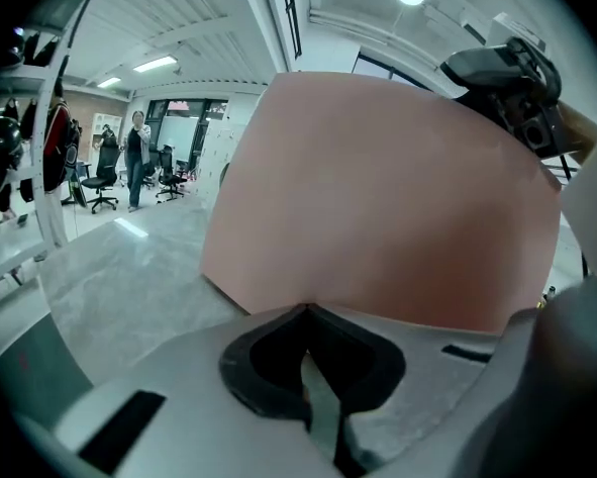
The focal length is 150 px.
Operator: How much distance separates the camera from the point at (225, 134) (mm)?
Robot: About 2488mm
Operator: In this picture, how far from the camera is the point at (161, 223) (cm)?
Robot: About 22.7cm
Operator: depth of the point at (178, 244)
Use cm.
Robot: About 20.2cm
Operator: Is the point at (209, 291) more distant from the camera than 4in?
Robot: Yes
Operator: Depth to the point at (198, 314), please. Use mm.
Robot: About 126mm
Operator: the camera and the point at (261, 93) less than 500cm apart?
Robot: Yes
